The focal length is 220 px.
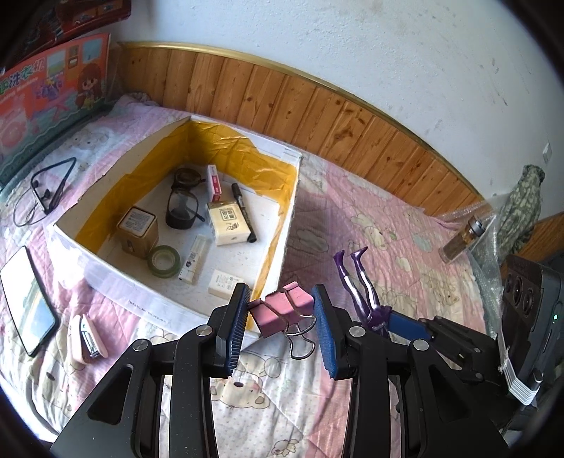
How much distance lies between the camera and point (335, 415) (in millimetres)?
210

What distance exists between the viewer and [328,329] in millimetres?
82

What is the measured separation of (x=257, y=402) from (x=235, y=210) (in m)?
0.28

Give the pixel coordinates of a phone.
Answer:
[28,299]

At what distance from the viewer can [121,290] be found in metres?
0.17

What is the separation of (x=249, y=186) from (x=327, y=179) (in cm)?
25.4

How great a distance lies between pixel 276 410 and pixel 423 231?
67.9 cm

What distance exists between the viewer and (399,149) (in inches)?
22.85

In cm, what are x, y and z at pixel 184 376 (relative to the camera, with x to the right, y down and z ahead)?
(-3.0, 4.5, 5.3)

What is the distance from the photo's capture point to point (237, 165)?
1.286 feet

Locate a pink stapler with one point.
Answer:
(86, 338)

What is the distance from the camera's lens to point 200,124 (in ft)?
1.11

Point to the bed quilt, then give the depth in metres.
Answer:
[405, 225], 0.591 metres

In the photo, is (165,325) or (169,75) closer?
(165,325)

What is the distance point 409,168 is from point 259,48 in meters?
0.60

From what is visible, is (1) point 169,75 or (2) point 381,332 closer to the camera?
(2) point 381,332

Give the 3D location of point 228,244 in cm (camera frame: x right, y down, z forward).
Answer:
(-7.8, 1.7, 33.4)

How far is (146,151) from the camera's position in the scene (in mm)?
261

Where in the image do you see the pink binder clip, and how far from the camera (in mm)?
(284, 310), 115 mm

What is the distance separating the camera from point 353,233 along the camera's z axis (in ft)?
1.52

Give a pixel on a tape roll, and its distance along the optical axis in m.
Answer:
(164, 260), 0.270 m

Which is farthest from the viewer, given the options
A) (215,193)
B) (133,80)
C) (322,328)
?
(133,80)

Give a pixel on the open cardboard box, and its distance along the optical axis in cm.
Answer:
(106, 282), 16.6 cm
